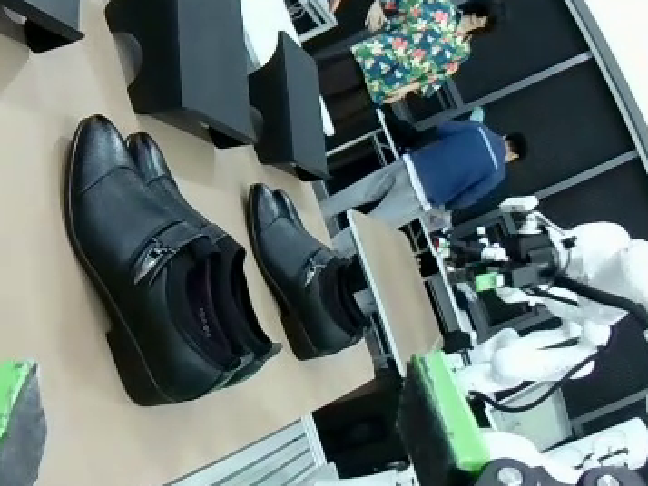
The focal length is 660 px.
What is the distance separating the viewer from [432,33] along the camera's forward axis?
327.2cm

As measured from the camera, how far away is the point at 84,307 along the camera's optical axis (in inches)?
20.12

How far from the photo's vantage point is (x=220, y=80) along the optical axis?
32.01 inches

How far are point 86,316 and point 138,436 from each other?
11.0 centimetres

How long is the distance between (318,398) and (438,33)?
2719 millimetres

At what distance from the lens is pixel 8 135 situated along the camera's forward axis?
1.598 ft

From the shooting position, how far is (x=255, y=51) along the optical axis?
146.0cm

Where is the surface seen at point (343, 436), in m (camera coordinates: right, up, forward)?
(0.092, -0.766, 2.546)

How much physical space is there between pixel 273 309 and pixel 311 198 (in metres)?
0.460

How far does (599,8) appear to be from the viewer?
4.011 metres

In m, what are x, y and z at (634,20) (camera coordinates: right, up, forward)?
(2.139, 1.429, 3.939)

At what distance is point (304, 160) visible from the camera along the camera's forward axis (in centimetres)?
116.9

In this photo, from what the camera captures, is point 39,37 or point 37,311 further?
point 39,37

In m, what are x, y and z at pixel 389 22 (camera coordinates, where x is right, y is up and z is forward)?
(0.372, 1.173, 3.397)

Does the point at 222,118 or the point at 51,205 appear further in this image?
the point at 222,118

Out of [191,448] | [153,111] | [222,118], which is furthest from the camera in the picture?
[222,118]

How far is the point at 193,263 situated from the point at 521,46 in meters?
4.414

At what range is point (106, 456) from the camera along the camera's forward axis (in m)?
0.469

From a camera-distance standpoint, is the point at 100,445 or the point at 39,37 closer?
the point at 100,445

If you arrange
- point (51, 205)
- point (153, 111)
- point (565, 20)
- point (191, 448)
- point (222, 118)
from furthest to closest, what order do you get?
point (565, 20) > point (222, 118) > point (153, 111) > point (191, 448) > point (51, 205)

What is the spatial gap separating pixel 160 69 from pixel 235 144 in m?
0.234

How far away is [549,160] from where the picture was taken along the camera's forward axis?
14.563 feet

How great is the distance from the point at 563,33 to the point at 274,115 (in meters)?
3.863
